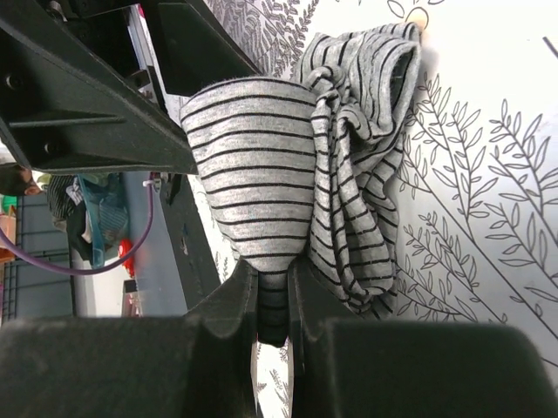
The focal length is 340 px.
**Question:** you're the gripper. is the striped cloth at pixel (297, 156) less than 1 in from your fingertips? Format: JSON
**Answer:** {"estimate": false}

